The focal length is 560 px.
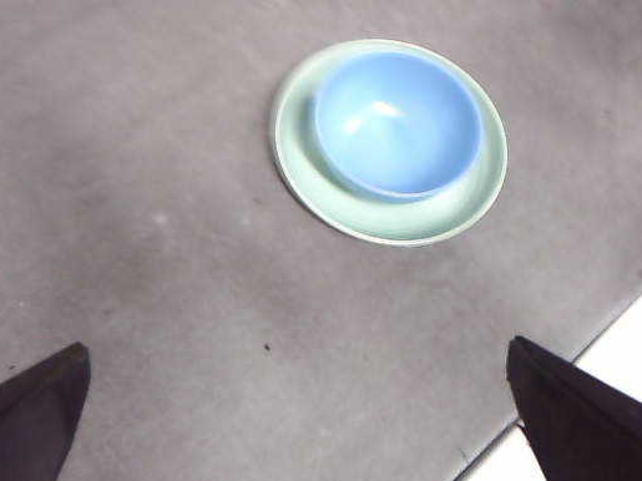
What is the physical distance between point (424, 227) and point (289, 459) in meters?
0.21

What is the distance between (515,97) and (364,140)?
0.16 m

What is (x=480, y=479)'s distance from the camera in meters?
0.41

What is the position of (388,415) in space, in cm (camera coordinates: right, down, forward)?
(4.9, 12.8, 42.2)

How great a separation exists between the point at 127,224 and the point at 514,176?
33.8cm

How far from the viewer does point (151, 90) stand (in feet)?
1.66

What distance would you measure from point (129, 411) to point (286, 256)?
0.533ft

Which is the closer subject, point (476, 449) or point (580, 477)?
point (580, 477)

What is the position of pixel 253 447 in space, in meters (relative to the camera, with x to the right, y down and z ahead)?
(-0.047, 0.146, 0.402)

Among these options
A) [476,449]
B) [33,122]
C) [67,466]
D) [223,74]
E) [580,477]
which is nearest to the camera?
[580,477]

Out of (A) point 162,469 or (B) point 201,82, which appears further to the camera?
(B) point 201,82

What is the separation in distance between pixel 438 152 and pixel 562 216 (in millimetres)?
125

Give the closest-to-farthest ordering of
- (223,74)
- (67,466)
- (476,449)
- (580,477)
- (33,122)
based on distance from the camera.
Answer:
(580,477), (67,466), (476,449), (33,122), (223,74)

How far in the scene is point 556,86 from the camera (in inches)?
21.97

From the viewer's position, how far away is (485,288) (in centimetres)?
46.9

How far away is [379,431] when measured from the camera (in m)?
0.42

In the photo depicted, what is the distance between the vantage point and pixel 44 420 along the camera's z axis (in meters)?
0.10

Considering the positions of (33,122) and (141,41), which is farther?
(141,41)

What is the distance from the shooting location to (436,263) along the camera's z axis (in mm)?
473

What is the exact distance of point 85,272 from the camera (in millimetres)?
436

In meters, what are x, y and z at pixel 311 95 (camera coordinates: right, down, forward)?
(-0.009, -0.131, 0.507)

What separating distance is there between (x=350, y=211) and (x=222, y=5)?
254 millimetres

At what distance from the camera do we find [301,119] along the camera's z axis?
1.626 ft
